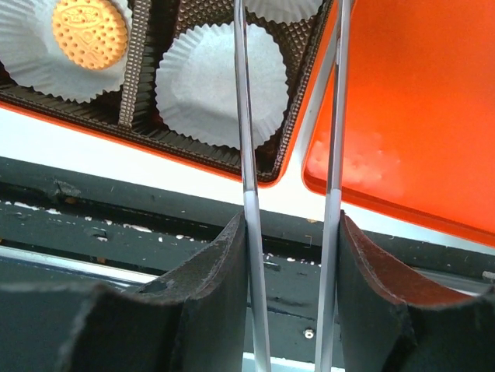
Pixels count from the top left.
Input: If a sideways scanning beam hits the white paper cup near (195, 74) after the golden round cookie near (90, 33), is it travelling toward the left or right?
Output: Right
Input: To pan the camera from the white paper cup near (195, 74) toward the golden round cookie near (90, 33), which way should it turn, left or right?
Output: Left
